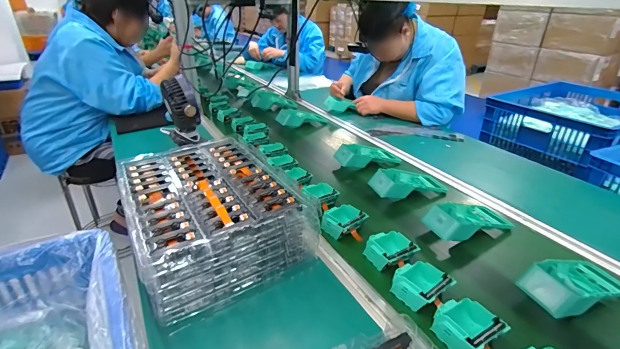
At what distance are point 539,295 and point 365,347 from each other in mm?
327

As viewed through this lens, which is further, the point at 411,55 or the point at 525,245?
the point at 411,55

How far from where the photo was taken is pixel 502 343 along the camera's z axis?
49.7 cm

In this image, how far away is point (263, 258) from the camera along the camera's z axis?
0.561 metres

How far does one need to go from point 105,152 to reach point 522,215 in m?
1.481

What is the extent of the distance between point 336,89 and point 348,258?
95.9 centimetres

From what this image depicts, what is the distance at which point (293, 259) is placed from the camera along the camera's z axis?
0.604 meters

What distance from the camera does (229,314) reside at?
21.41 inches

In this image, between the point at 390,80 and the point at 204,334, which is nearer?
the point at 204,334

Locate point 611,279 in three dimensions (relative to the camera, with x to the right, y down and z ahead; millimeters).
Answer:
(534, 186, 612)

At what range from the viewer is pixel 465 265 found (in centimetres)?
66.2

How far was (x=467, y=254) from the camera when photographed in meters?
0.687

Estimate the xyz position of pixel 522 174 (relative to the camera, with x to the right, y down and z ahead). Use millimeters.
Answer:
(648, 1, 1052)

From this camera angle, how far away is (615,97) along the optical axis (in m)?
1.770

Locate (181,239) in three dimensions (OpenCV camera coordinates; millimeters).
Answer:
(-187, 95, 502)

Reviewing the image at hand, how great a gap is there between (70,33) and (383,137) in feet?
4.055

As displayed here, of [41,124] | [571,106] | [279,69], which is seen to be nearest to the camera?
[41,124]

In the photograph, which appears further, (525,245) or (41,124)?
(41,124)

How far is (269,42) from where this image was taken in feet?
8.050

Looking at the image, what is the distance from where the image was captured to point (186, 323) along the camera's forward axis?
52.0cm

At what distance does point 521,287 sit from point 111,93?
1.414 metres

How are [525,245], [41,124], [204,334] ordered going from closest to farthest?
1. [204,334]
2. [525,245]
3. [41,124]

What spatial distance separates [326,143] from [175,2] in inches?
29.99
